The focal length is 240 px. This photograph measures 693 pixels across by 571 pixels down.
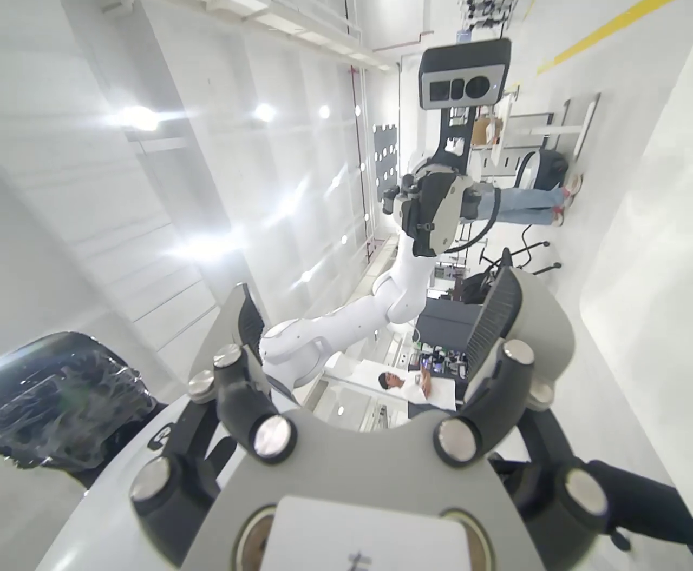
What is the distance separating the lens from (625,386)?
1.048ft

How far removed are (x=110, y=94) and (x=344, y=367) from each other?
649.1cm

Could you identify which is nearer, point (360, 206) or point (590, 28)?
point (590, 28)

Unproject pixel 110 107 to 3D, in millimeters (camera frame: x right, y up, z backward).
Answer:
(-3357, 2088, -3141)

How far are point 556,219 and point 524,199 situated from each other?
402 mm

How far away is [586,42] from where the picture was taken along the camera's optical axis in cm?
221.7

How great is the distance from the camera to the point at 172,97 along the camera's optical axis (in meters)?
3.64

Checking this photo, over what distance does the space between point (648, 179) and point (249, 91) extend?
5.69m

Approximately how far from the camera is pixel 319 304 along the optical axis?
651.7cm

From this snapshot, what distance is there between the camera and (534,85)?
3.62 metres

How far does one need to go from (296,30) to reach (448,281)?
6369 millimetres

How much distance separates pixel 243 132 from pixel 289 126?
42.63 inches

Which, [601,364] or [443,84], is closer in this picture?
[443,84]

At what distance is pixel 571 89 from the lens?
2.40 metres

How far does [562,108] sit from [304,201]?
4.71 m

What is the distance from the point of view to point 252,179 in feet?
15.04

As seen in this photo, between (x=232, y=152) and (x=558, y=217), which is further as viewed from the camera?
(x=232, y=152)

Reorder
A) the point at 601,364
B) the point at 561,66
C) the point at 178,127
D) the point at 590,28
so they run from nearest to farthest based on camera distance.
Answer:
the point at 601,364 < the point at 590,28 < the point at 561,66 < the point at 178,127

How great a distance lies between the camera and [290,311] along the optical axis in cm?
574.4

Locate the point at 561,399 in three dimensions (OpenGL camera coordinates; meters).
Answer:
(1.516, -1.039, -1.884)

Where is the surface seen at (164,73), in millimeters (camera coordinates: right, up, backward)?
(-2954, 2825, -3511)

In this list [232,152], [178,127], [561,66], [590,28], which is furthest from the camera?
[232,152]

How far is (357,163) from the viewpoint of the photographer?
276.67 inches
